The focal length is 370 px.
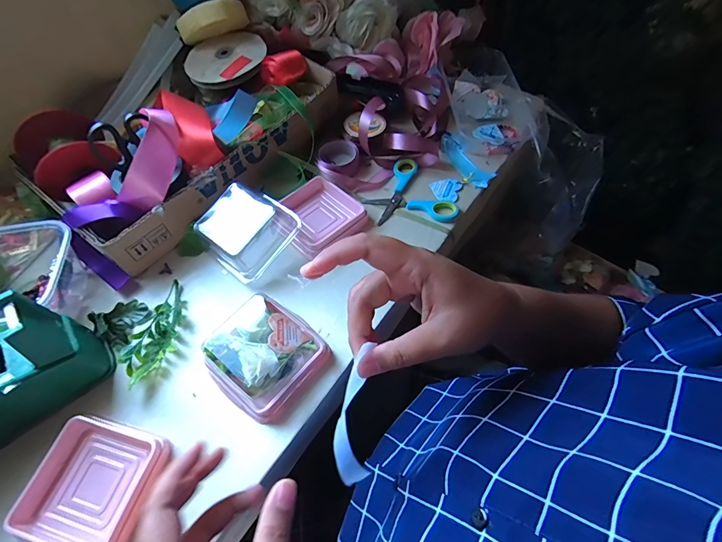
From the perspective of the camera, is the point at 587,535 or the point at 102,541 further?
the point at 102,541

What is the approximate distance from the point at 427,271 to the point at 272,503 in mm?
164

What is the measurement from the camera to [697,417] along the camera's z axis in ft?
0.612

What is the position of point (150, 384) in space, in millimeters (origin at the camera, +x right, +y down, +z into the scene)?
(-199, 107, 348)

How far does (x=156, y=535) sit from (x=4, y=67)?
57.5 centimetres

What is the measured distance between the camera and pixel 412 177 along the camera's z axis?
0.500 m

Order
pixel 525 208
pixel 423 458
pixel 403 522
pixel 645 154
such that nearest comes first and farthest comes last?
pixel 403 522
pixel 423 458
pixel 525 208
pixel 645 154

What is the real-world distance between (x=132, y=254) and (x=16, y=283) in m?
0.145

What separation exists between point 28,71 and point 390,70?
481 mm

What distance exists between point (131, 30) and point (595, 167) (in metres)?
0.707

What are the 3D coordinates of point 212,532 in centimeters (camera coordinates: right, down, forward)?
(-9.8, 17.2, 24.3)

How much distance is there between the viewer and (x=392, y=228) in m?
0.453

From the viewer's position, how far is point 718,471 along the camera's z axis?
166mm

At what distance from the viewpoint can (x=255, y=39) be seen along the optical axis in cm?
54.0

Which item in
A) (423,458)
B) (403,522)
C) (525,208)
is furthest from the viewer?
(525,208)

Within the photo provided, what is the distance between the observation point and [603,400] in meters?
0.226

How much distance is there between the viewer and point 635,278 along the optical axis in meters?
0.697

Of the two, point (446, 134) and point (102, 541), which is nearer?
point (102, 541)

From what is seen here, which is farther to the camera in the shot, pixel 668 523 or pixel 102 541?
pixel 102 541

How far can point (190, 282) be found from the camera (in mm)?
418

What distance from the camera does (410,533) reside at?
0.233 m

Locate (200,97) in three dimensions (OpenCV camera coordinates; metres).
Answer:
(-0.248, -0.267, 0.570)

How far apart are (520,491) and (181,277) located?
15.00 inches
